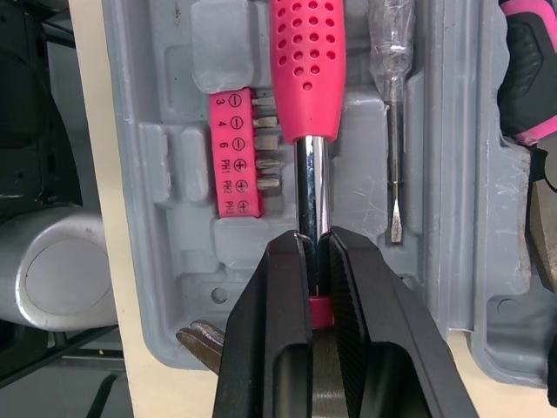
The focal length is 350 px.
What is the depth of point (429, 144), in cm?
11.5
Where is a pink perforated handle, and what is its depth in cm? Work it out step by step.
Pixel: (308, 41)
Edges: (272, 72), (345, 70)
Size in the image = sqrt((345 - 272)**2 + (72 - 70)**2) = 73 px
Real size ~ 2.1 cm
Depth = focal length * real size / size in the image = 350 * 2.1 / 73 = 10.1 cm
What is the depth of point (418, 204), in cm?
12.2
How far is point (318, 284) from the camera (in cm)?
9.8
